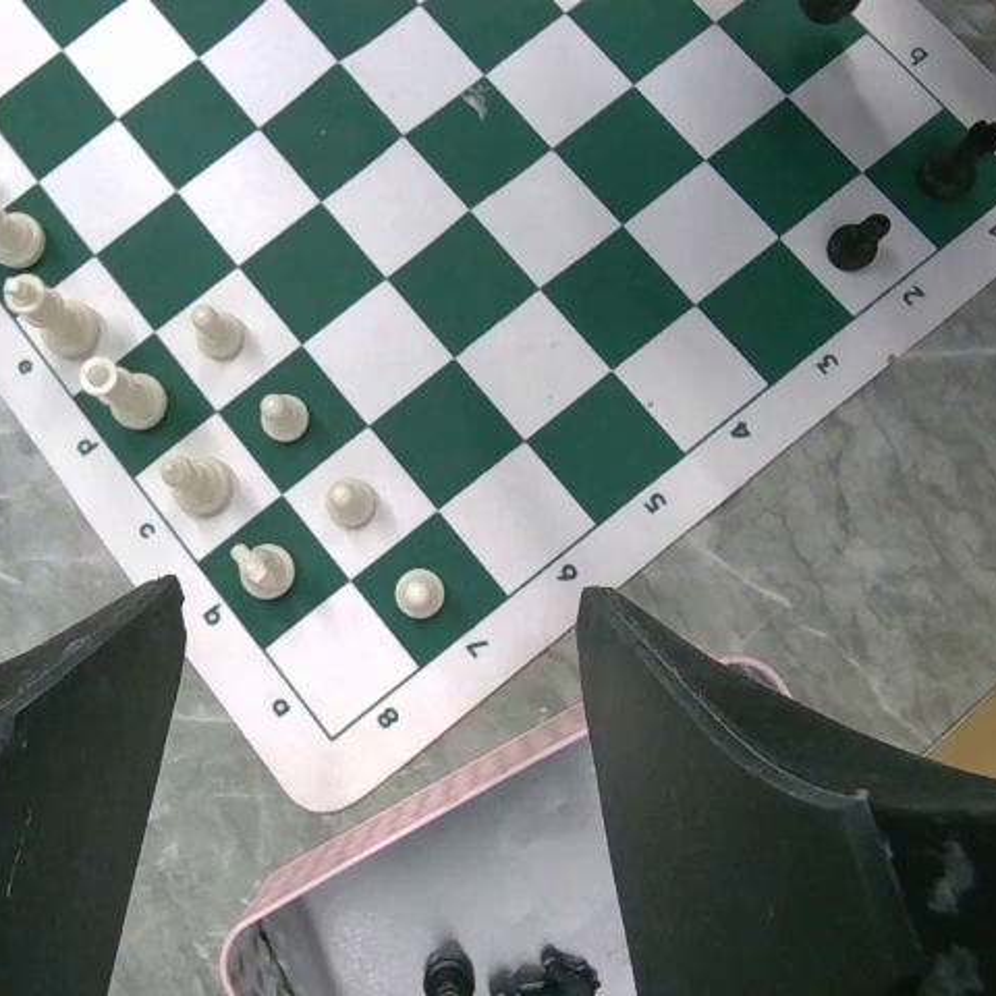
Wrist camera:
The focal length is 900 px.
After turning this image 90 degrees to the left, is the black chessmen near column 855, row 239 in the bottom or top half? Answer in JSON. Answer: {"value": "top"}
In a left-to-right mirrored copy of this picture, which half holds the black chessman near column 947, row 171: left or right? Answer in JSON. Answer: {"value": "left"}
